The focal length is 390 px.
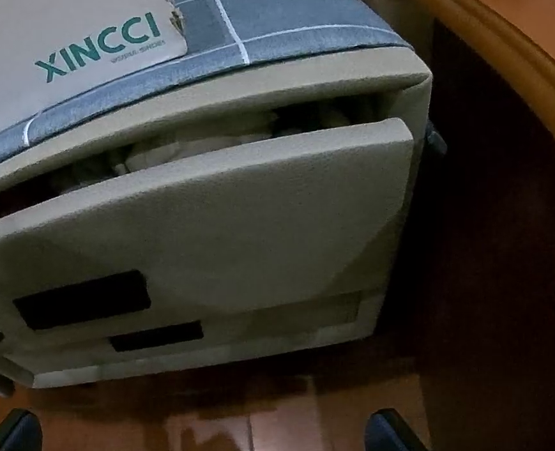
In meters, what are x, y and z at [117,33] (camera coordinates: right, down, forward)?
(-0.079, -0.108, 0.183)

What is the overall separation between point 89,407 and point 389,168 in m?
0.614

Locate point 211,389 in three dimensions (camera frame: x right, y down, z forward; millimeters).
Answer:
(-100, 256, 570)

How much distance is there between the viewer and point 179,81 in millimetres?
190

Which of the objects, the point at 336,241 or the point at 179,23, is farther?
the point at 336,241

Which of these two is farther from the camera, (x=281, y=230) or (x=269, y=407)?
(x=269, y=407)

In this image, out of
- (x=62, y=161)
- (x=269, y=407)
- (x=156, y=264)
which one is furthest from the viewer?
(x=269, y=407)

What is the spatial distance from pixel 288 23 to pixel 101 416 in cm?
62.2

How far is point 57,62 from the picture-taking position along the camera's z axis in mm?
181

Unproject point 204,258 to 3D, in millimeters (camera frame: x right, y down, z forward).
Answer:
(-45, 20, 239)

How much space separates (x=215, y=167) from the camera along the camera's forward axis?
18.8 cm

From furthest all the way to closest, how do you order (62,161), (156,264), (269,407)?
(269,407) > (156,264) > (62,161)

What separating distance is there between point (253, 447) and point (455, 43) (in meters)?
0.557

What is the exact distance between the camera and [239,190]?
19.9cm

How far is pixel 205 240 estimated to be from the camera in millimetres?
226

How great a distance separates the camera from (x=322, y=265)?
272mm

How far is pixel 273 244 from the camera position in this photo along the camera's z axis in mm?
241

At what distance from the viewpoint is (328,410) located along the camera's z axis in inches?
21.16

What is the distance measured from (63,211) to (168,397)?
476 millimetres

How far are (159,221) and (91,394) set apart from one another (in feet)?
1.739

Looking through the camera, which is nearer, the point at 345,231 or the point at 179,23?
the point at 179,23

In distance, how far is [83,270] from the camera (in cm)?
22.4

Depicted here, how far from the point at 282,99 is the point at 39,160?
13.1 cm
